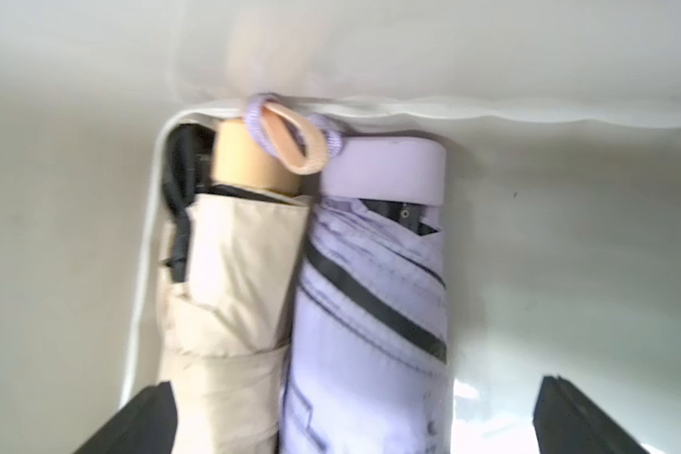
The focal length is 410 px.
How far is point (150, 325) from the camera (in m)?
0.186
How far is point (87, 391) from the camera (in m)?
0.166
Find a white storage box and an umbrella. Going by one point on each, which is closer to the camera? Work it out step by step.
White storage box: pixel (635, 162), depth: about 16.3 cm
Umbrella: pixel (362, 450), depth: about 14.3 cm
Comparison: 14.3 < 16.3
Answer: umbrella
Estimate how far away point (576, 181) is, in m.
0.169
